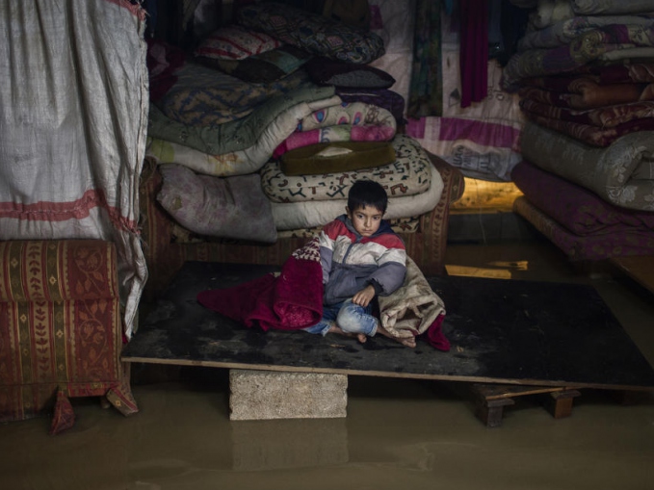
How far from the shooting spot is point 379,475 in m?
2.81

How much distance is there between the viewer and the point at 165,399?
337cm

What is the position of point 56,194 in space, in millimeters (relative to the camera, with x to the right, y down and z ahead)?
(-1134, -210, 3154)

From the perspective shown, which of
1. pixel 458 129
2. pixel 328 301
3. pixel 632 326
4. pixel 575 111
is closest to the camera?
pixel 328 301

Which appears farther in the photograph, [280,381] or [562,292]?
[562,292]

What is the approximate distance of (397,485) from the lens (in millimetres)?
2749

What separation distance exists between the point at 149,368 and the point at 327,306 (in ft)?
3.14

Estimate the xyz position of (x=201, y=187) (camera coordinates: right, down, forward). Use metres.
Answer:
(-0.73, -0.34, 4.33)

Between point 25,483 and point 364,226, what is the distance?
5.79ft

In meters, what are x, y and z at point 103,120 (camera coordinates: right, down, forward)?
(-0.92, -0.51, 3.08)

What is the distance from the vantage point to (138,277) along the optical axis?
3344mm

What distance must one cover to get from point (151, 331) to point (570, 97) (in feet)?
10.6

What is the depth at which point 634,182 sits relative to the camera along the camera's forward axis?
463cm

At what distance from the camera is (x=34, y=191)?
3.13 meters

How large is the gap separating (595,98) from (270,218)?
2.24 metres

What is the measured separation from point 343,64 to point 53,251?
2.58 m

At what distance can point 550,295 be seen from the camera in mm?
3907

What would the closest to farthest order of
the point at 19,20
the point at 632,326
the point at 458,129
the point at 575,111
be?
the point at 19,20
the point at 632,326
the point at 575,111
the point at 458,129

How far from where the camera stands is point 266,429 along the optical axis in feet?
10.3

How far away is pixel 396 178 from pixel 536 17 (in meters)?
1.77

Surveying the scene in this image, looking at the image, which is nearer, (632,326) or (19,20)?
(19,20)

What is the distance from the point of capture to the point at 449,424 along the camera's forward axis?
317 cm
